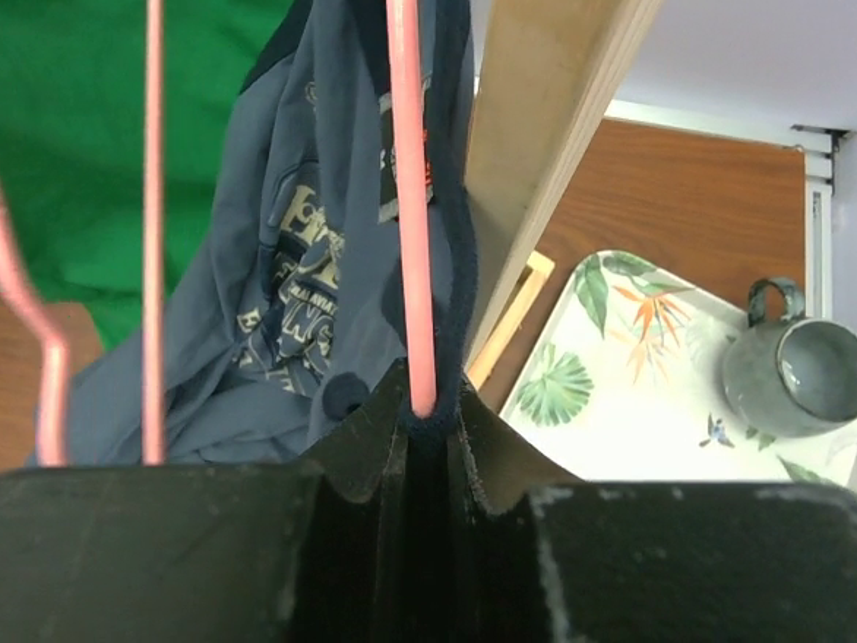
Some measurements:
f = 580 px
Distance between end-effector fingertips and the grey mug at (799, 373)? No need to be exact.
approx 0.43 m

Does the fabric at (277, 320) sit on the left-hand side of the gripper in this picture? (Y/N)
Y

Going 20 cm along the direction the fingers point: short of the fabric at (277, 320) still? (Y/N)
N

